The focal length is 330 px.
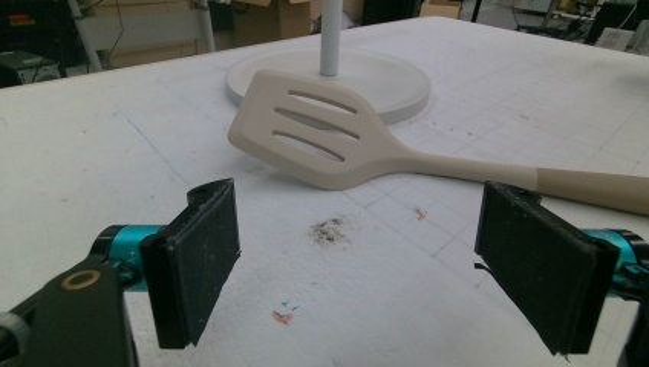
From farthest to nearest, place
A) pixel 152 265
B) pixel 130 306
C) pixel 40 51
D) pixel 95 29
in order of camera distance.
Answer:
pixel 40 51, pixel 95 29, pixel 130 306, pixel 152 265

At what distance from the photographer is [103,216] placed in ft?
0.594

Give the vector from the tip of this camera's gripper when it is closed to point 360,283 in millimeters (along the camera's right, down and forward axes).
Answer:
(7, 38, 38)

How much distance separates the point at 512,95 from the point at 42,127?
43.1 centimetres

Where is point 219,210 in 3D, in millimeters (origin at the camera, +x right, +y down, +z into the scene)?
(-28, 7, 87)

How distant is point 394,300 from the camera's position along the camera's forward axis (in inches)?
5.73

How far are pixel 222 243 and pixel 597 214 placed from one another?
21.8 cm

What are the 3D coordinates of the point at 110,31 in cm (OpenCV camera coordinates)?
(-101.2, -72.2, 156.0)

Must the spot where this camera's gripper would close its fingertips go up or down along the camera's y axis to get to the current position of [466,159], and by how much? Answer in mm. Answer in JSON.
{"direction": "up", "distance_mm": 23}

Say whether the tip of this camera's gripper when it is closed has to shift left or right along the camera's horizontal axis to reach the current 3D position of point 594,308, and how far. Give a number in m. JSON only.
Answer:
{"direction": "right", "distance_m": 0.043}

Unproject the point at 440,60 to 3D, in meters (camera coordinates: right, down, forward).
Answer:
(0.153, -0.164, 0.439)

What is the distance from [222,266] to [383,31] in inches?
22.27

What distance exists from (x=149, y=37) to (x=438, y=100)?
5.985ft

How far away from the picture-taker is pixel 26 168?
213 millimetres

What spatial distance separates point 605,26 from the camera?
2809 mm

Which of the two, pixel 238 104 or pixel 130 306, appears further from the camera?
pixel 238 104

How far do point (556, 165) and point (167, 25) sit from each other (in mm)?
1954

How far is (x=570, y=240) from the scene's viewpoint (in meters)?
0.067

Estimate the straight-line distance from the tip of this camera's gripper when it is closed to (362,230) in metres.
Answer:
0.069

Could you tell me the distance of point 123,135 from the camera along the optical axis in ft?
0.826

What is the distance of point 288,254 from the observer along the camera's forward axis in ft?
0.538

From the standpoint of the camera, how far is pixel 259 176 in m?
0.215

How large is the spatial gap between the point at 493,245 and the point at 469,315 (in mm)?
61

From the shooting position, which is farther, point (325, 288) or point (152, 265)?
point (325, 288)

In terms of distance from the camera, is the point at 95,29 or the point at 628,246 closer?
the point at 628,246

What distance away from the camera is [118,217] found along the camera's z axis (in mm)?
181

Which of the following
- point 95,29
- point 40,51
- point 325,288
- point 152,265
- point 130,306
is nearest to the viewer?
point 152,265
